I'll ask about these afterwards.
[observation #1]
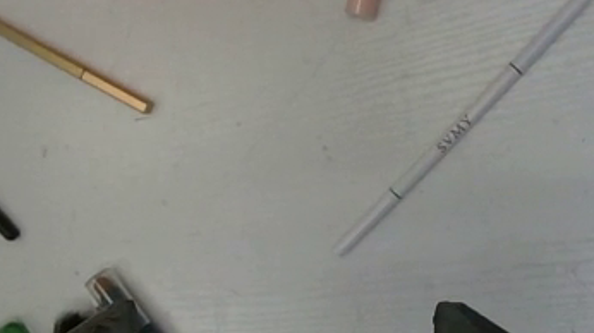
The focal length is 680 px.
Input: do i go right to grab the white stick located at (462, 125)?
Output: yes
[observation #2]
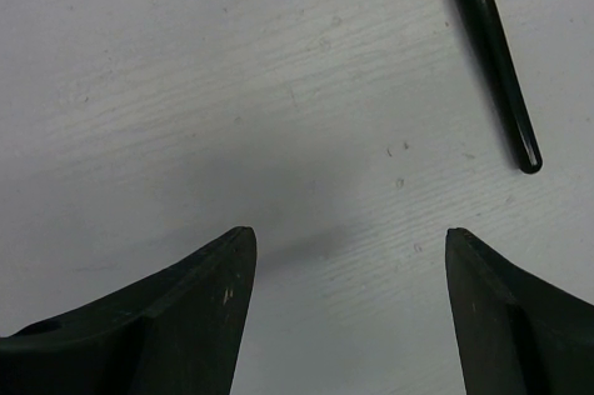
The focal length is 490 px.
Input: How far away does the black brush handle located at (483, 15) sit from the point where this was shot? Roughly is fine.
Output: 20 centimetres
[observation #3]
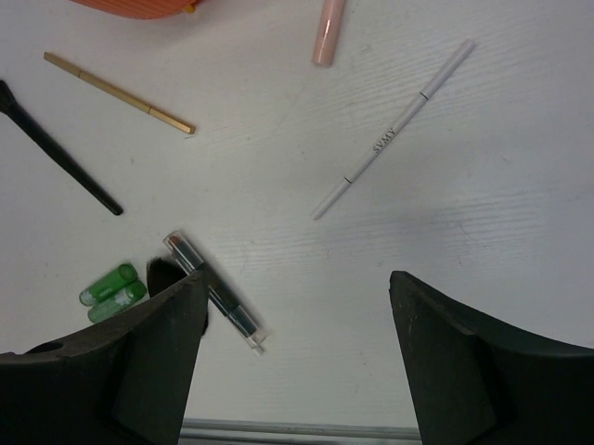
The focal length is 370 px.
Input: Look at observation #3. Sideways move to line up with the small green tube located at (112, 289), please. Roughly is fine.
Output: 17 centimetres left
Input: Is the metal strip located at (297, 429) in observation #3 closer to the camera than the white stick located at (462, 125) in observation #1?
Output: no
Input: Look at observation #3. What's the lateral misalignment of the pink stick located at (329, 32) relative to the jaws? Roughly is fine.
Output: 2 centimetres right
